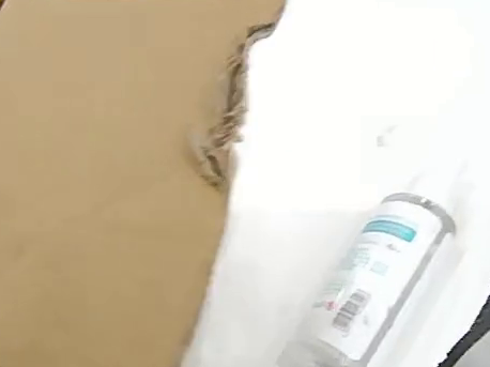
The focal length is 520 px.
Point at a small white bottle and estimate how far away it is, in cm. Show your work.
Position in the image: (349, 318)
Edge pixels: (340, 261), (407, 302)
Apparent size = √((407 - 340)² + (302 - 261)²) = 79 px
True size ≈ 3.7 cm
Distance from the camera = focal length · true size / apparent size = 520 · 3.7 / 79 = 24.4 cm
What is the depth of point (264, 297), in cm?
28.4
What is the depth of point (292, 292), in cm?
28.0
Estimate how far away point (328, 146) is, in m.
0.33
